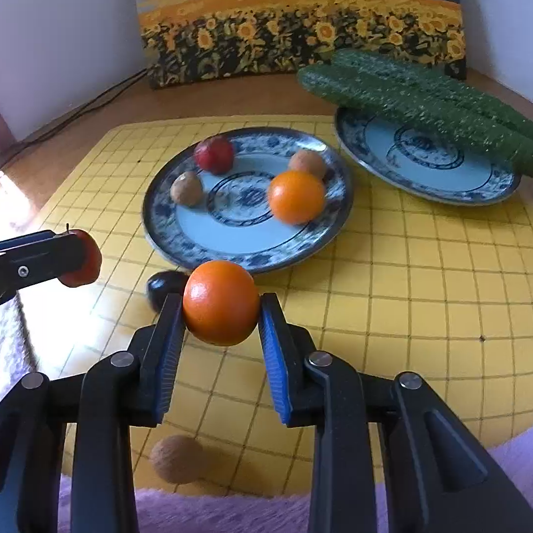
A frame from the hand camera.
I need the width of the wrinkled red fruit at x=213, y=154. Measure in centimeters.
~3.0 cm
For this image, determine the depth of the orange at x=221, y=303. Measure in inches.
~4.1 in
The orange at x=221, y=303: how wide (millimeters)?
~29 mm
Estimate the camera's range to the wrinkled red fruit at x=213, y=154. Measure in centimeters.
~22.2 cm
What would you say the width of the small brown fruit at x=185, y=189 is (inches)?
~0.9 in
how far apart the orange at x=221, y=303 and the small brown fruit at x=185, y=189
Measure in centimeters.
~11.9 cm
